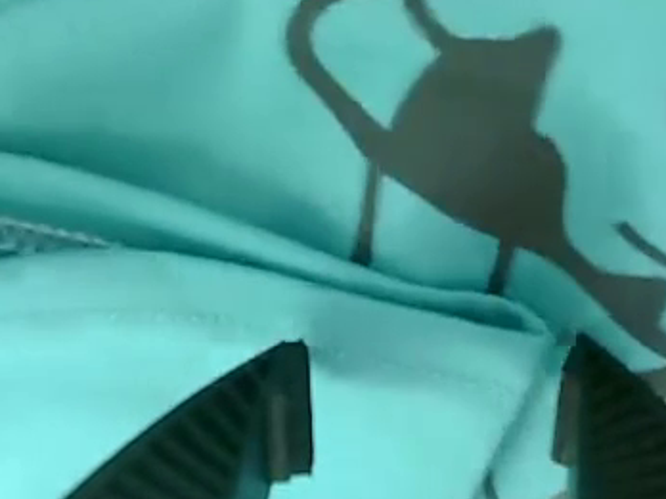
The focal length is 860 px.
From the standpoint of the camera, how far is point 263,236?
12.5 centimetres

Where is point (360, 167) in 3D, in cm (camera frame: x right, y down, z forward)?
(0.4, -1.2, 12.2)

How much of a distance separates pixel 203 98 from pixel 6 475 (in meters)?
0.069

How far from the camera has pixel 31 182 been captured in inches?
4.66

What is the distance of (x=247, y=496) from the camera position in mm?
108

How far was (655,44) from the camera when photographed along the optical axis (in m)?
0.108

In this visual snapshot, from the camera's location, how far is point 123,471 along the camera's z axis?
102mm

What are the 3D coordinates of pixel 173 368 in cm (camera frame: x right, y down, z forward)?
(-2.4, 1.8, 13.3)

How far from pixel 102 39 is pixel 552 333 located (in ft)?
0.258

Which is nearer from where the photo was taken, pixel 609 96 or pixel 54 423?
pixel 609 96

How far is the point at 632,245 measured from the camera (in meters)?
0.123

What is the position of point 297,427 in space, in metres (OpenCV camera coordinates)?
(-0.005, 0.025, 0.120)

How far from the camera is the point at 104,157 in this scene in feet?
0.404

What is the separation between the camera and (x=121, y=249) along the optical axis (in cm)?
12.3

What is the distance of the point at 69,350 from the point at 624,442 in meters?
0.077

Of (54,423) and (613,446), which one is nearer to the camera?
(613,446)

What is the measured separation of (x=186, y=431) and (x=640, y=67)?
0.244 ft

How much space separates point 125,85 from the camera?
119 mm

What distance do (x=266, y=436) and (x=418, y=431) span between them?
0.101ft
